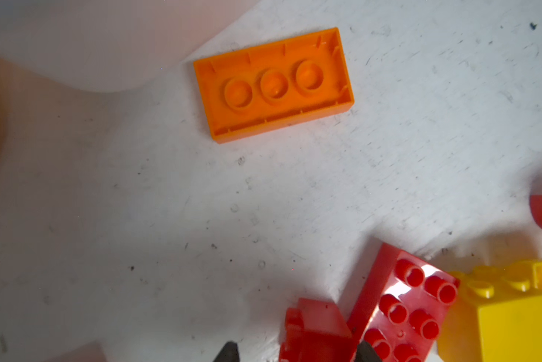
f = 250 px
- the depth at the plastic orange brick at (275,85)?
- 113 mm.
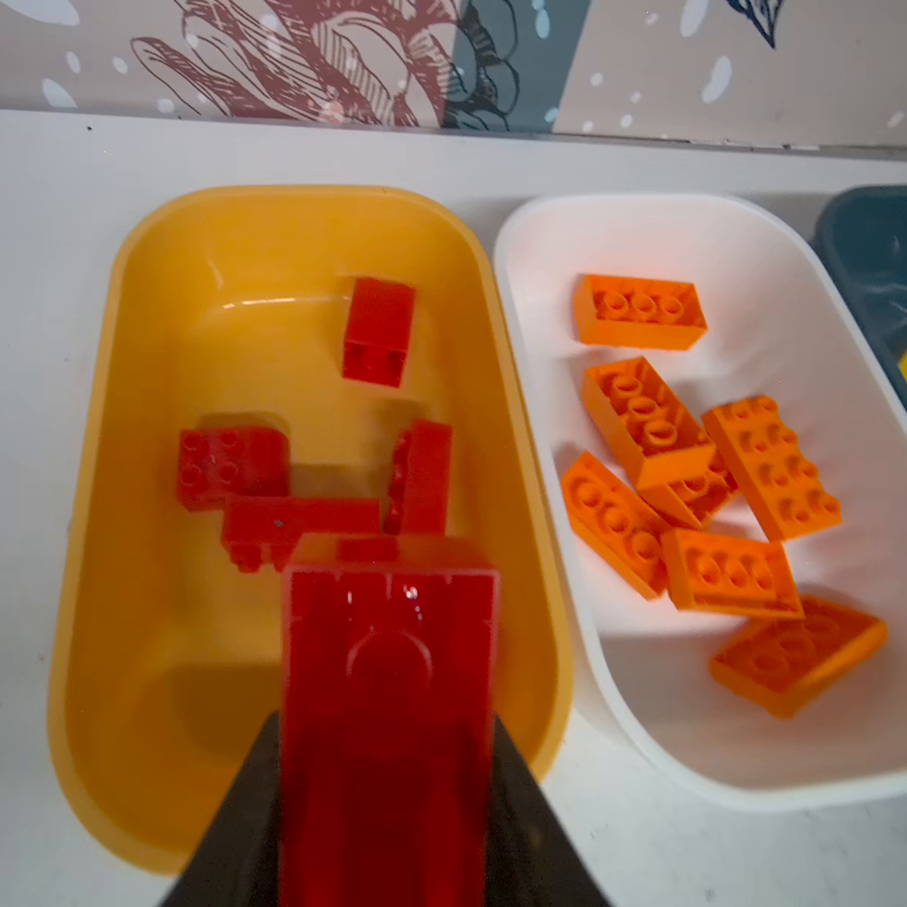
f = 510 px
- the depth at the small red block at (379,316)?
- 253 mm.
